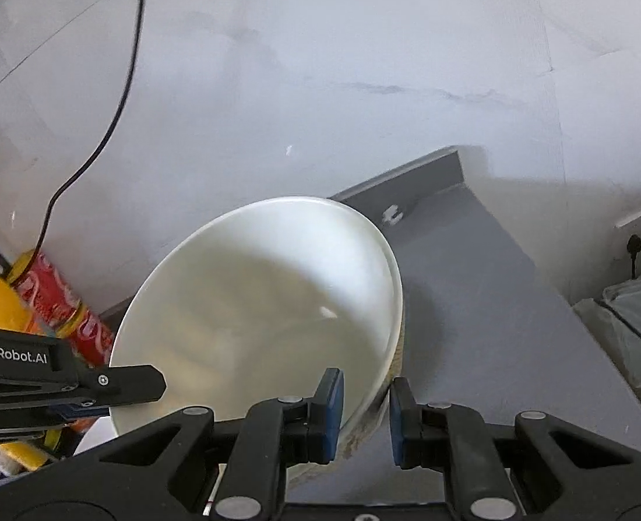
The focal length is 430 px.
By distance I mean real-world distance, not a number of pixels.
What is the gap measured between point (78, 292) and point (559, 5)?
752 millimetres

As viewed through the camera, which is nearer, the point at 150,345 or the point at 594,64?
the point at 150,345

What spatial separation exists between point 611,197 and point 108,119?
0.75 metres

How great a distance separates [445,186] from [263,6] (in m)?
0.31

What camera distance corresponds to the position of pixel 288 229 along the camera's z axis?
0.21 meters

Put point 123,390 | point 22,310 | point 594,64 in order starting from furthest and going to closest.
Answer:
1. point 594,64
2. point 22,310
3. point 123,390

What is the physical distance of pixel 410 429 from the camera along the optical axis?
92 millimetres

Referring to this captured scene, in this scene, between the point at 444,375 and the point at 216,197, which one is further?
the point at 216,197

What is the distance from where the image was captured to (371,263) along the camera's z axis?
0.579 ft

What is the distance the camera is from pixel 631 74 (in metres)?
0.47

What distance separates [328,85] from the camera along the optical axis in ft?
1.49

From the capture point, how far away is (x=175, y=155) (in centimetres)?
47.3

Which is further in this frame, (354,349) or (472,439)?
(354,349)

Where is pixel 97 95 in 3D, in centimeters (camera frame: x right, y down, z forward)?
(-25.1, -18.3, 41.1)

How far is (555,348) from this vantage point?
1.045ft

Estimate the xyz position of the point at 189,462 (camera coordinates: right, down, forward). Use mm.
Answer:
(-25, 37, 72)

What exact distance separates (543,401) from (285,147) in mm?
378

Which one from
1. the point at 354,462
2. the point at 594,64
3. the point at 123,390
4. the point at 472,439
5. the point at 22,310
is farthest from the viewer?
the point at 594,64

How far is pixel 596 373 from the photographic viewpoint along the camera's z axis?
28.4 cm

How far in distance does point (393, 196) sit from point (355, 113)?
0.12 meters

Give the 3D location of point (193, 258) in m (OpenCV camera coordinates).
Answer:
(-0.066, -0.001, 0.217)

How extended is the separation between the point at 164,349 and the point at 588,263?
74.9 cm

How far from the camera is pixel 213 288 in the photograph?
220 mm
